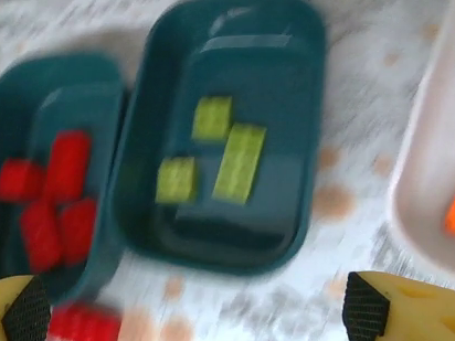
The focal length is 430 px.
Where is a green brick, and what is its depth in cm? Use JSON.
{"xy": [212, 118], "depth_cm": 40.1}
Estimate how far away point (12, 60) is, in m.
0.560
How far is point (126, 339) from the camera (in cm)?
37.8
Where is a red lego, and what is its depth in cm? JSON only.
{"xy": [20, 180], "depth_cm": 43.0}
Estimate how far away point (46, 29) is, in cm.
55.8
